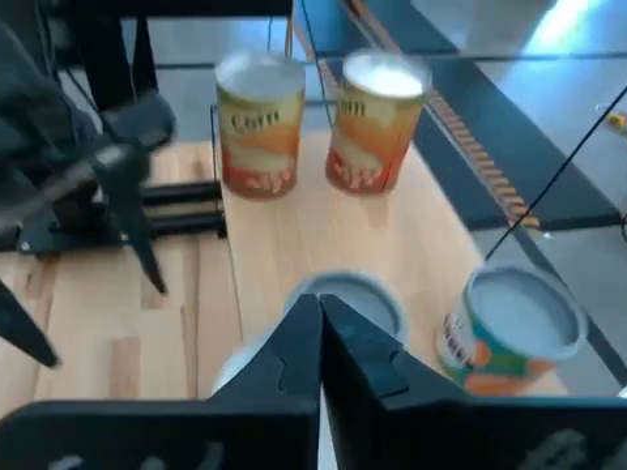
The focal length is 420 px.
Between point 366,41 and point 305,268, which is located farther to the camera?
point 366,41

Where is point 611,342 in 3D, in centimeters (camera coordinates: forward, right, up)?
(135.8, 91.3, -33.1)

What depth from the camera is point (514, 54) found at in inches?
105.61

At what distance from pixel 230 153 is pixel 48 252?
10.68 inches

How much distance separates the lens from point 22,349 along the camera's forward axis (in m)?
0.207

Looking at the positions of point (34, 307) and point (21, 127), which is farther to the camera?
point (34, 307)

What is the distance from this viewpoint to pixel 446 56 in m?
2.584

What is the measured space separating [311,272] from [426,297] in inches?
3.30

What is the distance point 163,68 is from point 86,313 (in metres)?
2.092

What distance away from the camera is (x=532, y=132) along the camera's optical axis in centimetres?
211.9

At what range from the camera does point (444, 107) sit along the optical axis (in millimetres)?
2195

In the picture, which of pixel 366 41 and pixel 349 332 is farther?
pixel 366 41

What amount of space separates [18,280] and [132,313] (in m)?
0.137

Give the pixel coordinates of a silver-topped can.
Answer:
[357, 299]

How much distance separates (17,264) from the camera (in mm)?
452

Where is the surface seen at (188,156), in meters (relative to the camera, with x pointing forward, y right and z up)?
(0.598, -0.179, 0.113)

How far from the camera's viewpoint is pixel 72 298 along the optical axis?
0.434 m

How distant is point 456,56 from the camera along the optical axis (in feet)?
8.515
